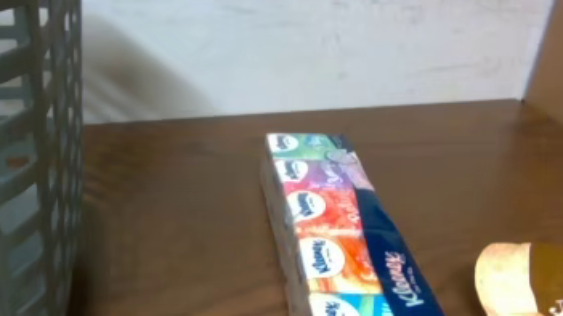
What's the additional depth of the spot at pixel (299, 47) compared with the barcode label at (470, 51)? This photo doesn't show any barcode label.
Can you see the Kleenex tissue pack? Answer yes or no. Yes.
Range to the spot at pixel (536, 20)? About 70.3 cm.
